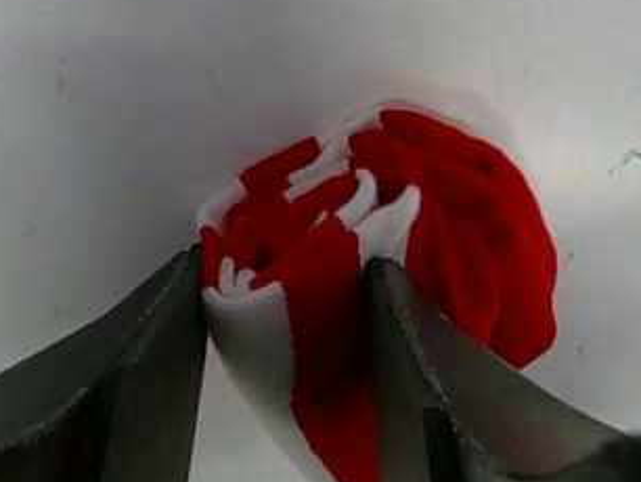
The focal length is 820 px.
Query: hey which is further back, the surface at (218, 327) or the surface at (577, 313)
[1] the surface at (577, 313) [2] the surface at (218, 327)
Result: 1
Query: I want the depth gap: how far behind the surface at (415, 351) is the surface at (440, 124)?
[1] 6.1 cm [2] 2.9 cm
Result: 1
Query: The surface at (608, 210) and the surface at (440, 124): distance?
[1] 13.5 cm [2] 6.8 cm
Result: 2
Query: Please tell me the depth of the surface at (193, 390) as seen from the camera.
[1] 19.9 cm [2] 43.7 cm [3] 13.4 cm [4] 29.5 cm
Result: 3
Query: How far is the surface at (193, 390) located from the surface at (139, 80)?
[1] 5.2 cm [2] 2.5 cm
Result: 1
